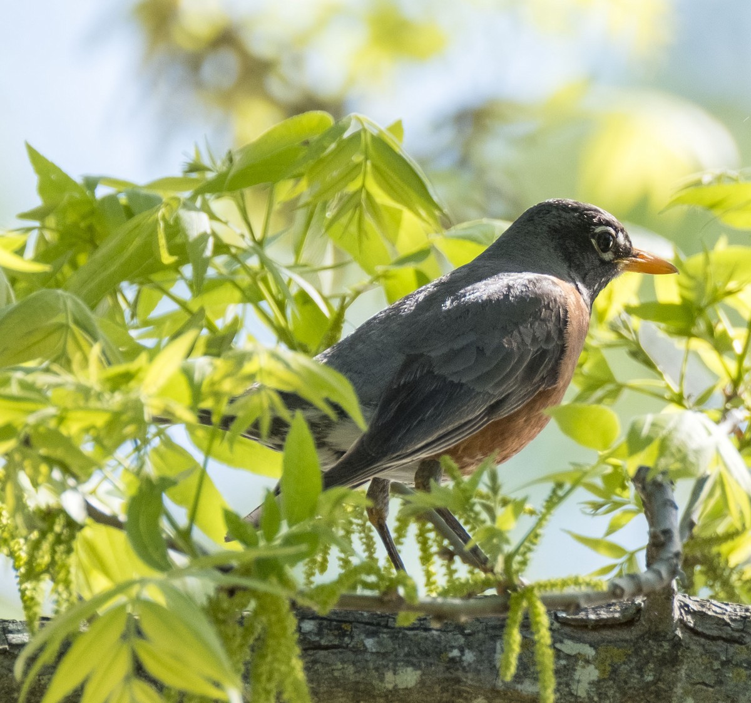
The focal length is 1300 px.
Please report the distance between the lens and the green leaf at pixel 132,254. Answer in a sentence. I'd estimate 408 millimeters.
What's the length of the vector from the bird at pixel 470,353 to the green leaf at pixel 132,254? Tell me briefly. Somewhere around 157 millimeters.
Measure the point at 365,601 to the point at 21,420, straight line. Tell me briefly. Looks like 101 millimeters.
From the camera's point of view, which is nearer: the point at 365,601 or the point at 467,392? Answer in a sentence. Pretty sure it's the point at 365,601.
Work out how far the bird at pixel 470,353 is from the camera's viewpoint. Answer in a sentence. Its depth is about 512 millimeters.
